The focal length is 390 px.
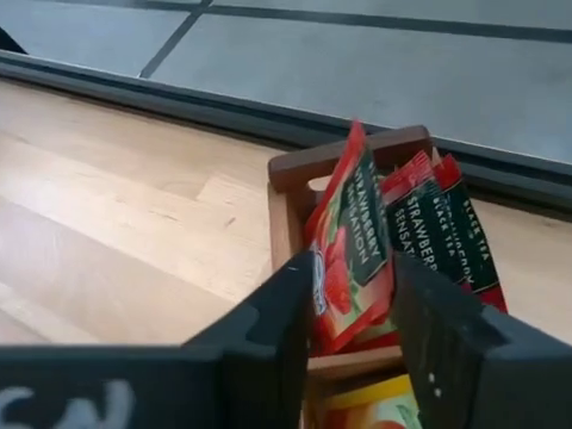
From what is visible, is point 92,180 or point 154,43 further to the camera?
point 154,43

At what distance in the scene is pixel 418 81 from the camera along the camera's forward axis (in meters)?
1.441

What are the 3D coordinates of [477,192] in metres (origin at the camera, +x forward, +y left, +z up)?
(0.198, -0.102, 0.012)

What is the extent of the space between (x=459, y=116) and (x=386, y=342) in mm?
1359

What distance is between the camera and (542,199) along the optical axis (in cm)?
17.7

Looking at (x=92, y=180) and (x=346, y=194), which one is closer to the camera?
(x=346, y=194)

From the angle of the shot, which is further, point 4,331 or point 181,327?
point 4,331

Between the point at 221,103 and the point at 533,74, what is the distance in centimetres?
144.9

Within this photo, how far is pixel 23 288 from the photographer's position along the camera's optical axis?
0.840 ft

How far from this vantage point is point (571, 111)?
1.181m

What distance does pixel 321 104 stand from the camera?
4.995 feet

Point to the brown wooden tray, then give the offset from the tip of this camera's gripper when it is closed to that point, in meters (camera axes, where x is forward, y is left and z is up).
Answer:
(296, 168), offset (0.055, 0.015, 0.038)

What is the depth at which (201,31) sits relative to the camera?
2.044 meters

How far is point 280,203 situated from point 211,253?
77mm

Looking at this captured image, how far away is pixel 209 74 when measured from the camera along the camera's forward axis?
6.013 feet

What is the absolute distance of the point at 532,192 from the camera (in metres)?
0.178

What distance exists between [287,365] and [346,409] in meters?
0.079

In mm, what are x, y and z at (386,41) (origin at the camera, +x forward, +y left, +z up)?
(1612, -430, 738)

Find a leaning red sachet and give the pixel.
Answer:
[342, 280]
